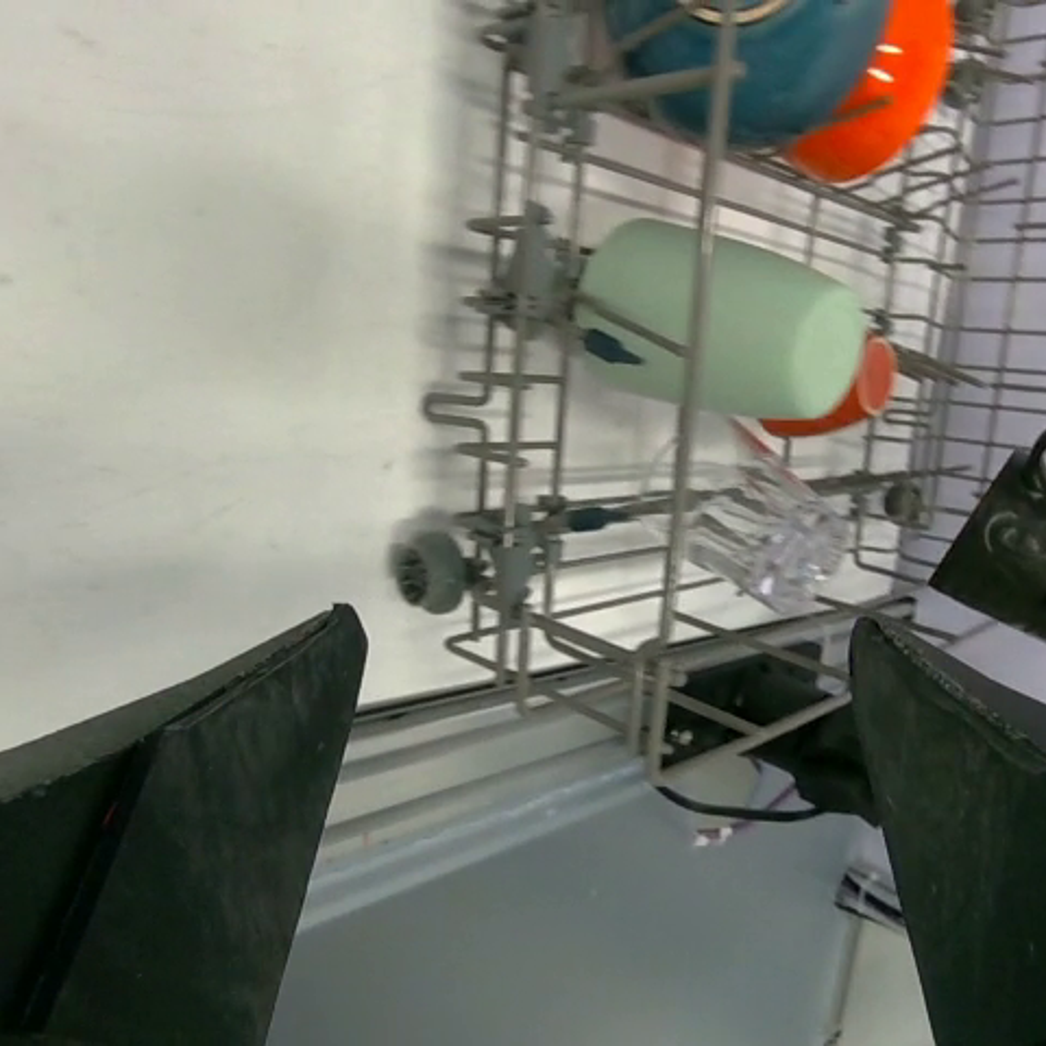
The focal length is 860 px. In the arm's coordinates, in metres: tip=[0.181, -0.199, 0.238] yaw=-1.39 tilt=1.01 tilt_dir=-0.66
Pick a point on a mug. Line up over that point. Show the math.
Mug: at (1036, 539)
Spot straight below the gripper: (115, 455)
Error right in the picture ≈ 0.238 m
Error up in the picture ≈ -0.035 m
Picture right, in the arm's axes = (cos(yaw), sin(yaw)) = (cos(-1.39), sin(-1.39)) = (0.180, -0.984)
Picture up, in the arm's axes = (-sin(yaw), cos(yaw)) = (0.984, 0.180)
Move = error right * picture right + error up * picture up = 0.238 * (0.180, -0.984) + (-0.035) * (0.984, 0.180) = (0.008, -0.240) m
New position = tip + move = (0.181, -0.199) + (0.008, -0.240) = (0.189, -0.439) m
Length of the move = sqrt(0.008^2 + (-0.240)^2) = 0.240 m
Lined up already (within 0.02 m)? 0.240 >= 0.02, so no
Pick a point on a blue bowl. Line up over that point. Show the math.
Blue bowl: at (807, 49)
Spot straight below the gripper: (115, 455)
Error right in the picture ≈ 0.211 m
Error up in the picture ≈ 0.144 m
Picture right, in the arm's axes = (cos(yaw), sin(yaw)) = (cos(-1.39), sin(-1.39)) = (0.180, -0.984)
Picture up, in the arm's axes = (-sin(yaw), cos(yaw)) = (0.984, 0.180)
Move = error right * picture right + error up * picture up = 0.211 * (0.180, -0.984) + 0.144 * (0.984, 0.180) = (0.180, -0.182) m
New position = tip + move = (0.181, -0.199) + (0.180, -0.182) = (0.361, -0.381) m
Length of the move = sqrt(0.180^2 + (-0.182)^2) = 0.256 m
Lined up already (within 0.02 m)? 0.256 >= 0.02, so no
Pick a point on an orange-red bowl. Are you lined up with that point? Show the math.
Orange-red bowl: at (898, 88)
Spot straight below the gripper: (115, 455)
Error right in the picture ≈ 0.313 m
Error up in the picture ≈ 0.148 m
Picture right, in the arm's axes = (cos(yaw), sin(yaw)) = (cos(-1.39), sin(-1.39)) = (0.180, -0.984)
Picture up, in the arm's axes = (-sin(yaw), cos(yaw)) = (0.984, 0.180)
Move = error right * picture right + error up * picture up = 0.313 * (0.180, -0.984) + 0.148 * (0.984, 0.180) = (0.202, -0.281) m
New position = tip + move = (0.181, -0.199) + (0.202, -0.281) = (0.383, -0.480) m
Length of the move = sqrt(0.202^2 + (-0.281)^2) = 0.346 m
Lined up (within 0.02 m)? 0.346 >= 0.02, so no
